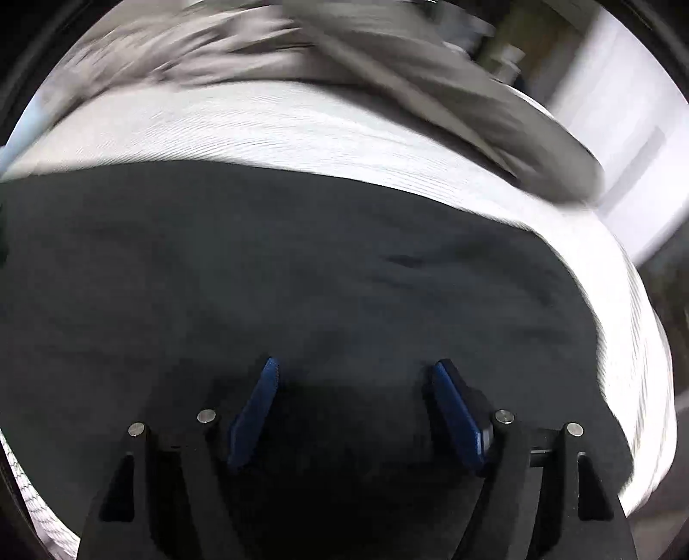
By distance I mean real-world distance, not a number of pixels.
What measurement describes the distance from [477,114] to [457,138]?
0.224 ft

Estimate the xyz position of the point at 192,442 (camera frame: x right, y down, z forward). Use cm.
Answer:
(-4.8, 4.6, 6.0)

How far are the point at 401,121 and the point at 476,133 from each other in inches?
4.96

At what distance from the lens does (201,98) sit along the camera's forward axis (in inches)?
12.02

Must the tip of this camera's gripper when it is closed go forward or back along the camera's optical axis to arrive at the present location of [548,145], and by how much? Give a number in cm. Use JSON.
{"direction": "forward", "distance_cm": 18.0}

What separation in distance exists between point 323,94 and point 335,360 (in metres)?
0.446

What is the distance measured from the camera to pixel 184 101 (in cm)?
29.4

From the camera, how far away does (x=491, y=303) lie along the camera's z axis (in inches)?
6.47

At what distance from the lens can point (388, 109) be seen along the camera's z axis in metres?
0.378

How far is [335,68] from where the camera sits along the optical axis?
1.294 ft

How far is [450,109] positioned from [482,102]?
0.056 m

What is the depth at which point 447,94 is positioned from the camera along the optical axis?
0.307 meters

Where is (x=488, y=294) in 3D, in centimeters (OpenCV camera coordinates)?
(9.6, 0.2, 16.8)

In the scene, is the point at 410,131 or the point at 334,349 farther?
the point at 410,131

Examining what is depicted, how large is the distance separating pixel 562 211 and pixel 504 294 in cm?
37.9

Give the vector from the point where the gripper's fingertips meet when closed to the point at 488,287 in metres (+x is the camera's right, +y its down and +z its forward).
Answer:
(0.098, -0.040, 0.043)

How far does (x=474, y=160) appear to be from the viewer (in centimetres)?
34.4

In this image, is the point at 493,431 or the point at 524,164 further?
the point at 524,164

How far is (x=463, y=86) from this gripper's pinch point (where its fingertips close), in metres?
0.418

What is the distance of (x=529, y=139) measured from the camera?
1.007 ft

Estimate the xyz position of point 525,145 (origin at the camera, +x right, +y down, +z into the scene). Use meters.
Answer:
(0.286, -0.242, 0.316)

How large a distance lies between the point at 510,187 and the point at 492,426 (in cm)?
39.0

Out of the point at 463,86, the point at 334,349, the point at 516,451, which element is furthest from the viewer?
the point at 463,86

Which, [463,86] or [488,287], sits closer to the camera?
[488,287]

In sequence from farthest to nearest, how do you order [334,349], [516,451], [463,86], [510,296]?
[463,86] > [510,296] > [334,349] > [516,451]

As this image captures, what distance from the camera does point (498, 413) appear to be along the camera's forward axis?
76 mm
